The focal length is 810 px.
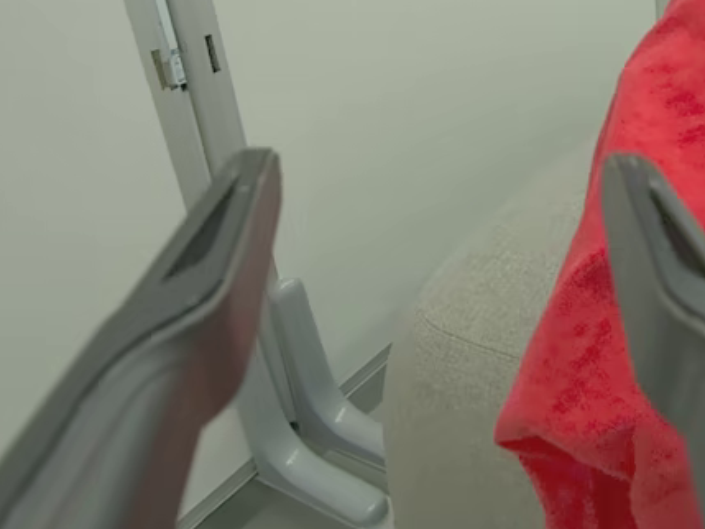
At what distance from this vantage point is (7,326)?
0.619 metres

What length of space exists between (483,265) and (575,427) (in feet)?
1.247

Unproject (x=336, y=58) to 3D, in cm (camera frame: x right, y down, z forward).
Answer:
(-1.5, -20.6, 79.5)

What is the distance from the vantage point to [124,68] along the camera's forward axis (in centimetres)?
64.1

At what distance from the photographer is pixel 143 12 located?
642mm

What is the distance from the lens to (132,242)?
0.679 metres

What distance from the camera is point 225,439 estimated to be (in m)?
0.793

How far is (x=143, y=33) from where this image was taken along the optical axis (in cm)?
64.6

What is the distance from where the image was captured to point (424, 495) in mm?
562

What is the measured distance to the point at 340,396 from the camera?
2.799 feet

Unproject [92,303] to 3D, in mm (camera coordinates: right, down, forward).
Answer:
(-201, 29, 661)

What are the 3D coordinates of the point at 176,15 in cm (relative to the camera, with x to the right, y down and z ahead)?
(-14.6, -20.8, 66.4)

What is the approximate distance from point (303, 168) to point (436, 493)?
0.356 m

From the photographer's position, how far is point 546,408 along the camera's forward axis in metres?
0.179
